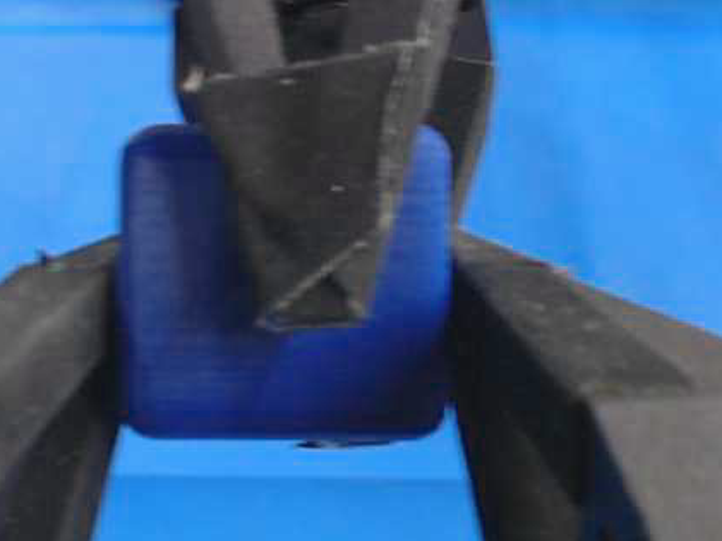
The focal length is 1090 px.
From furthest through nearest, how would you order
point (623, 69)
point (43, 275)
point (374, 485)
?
1. point (623, 69)
2. point (374, 485)
3. point (43, 275)

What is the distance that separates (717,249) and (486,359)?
401mm

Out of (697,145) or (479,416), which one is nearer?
(479,416)

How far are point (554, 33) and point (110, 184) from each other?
252 millimetres

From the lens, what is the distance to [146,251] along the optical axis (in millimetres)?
141

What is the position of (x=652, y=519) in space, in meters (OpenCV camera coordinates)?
(0.023, 0.020, 0.090)

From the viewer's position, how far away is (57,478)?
0.430 ft

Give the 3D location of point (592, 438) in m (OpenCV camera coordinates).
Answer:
(0.020, 0.015, 0.100)

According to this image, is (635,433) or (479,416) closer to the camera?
(635,433)

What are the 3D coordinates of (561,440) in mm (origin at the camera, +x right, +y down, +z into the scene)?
(19, 16, 109)

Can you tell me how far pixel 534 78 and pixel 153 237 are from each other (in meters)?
0.453

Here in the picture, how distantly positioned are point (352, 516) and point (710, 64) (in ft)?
1.045

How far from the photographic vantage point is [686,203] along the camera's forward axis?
0.526 m

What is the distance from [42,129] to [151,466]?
19.2 cm

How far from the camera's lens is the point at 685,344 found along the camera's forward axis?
0.110 m

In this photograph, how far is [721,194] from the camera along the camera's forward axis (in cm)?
53.1

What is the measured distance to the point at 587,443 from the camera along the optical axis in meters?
0.102

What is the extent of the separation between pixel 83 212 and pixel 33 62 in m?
0.105

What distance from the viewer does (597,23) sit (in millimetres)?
596

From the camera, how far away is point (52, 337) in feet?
0.387

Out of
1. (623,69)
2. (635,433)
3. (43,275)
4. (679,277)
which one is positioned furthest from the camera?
(623,69)

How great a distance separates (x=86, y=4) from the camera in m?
0.577

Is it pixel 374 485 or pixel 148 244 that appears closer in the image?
pixel 148 244
